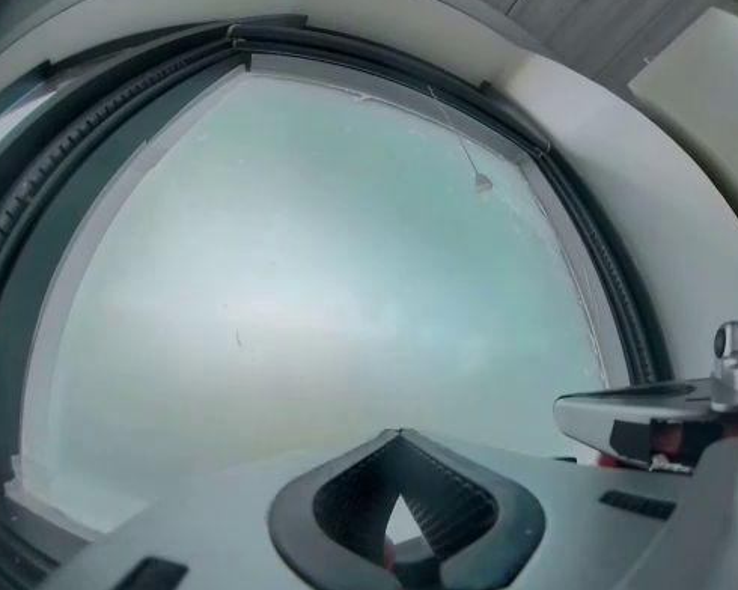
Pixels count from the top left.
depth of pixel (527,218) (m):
0.41
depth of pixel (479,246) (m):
0.30
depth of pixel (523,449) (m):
0.17
